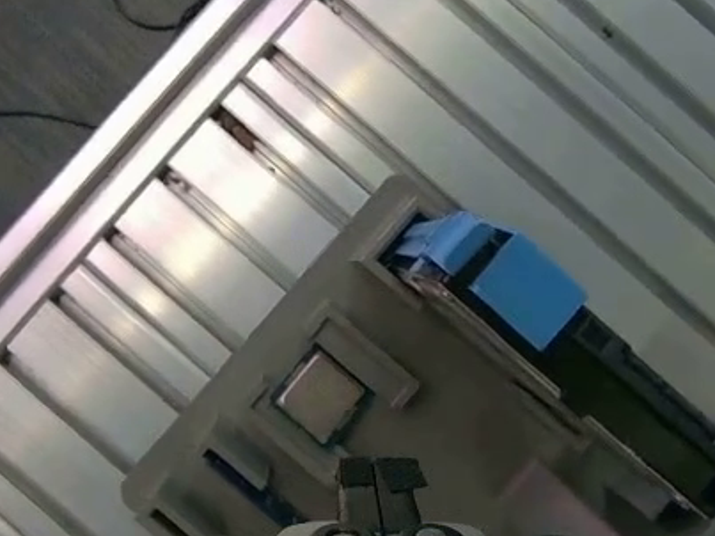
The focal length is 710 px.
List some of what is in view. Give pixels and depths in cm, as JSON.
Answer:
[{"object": "disk", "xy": [616, 380], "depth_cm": 19.8}, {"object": "small square silver chip", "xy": [320, 394], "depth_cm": 33.2}]

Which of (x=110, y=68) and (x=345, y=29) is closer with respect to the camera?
(x=345, y=29)

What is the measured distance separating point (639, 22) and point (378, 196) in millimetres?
160

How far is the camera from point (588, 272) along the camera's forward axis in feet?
1.165

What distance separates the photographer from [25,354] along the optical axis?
34.2 cm

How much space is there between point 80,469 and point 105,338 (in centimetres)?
6.5

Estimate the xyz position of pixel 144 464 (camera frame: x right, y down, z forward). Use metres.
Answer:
(-0.102, 0.094, 0.339)

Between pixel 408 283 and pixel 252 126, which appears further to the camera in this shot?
pixel 252 126

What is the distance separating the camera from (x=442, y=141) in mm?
349

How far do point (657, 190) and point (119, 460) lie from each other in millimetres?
299

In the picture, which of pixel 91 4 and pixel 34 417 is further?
pixel 91 4

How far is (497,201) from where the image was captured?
35.1 cm

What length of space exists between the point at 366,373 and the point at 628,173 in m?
0.165

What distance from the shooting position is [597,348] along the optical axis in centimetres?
19.7

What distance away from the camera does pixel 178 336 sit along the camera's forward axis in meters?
0.346

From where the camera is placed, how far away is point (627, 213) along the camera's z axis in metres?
0.355

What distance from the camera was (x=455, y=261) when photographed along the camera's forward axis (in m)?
0.186

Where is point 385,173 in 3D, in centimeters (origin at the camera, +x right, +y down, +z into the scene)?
(1.4, -4.7, 34.7)
